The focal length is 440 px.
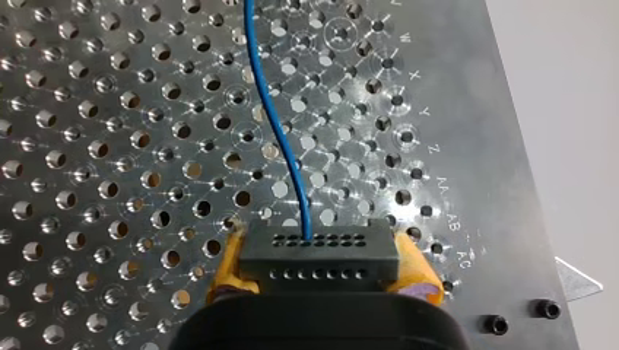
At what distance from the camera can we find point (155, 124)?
0.216 m

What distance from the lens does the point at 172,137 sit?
0.711ft

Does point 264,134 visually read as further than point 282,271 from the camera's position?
Yes

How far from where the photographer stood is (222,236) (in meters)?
0.217

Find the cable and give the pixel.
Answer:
(281, 139)

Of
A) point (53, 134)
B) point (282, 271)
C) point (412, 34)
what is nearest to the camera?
point (282, 271)

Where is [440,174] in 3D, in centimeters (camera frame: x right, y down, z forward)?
(6.8, -0.7, 23.1)

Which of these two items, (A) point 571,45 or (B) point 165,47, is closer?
(B) point 165,47

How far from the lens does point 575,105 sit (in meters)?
0.250

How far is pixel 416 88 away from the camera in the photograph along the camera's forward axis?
0.232m

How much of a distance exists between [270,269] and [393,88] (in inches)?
5.95

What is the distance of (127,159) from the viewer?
0.703ft

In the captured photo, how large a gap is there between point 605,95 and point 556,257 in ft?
0.316

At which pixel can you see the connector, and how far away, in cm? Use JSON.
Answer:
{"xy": [320, 255], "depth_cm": 10.8}

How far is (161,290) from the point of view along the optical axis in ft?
0.697

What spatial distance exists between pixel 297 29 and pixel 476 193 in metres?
0.127

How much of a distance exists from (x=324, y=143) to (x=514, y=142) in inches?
4.04

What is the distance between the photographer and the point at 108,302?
210 mm

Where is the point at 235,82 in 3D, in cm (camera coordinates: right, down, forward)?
(-3.8, -5.3, 22.1)
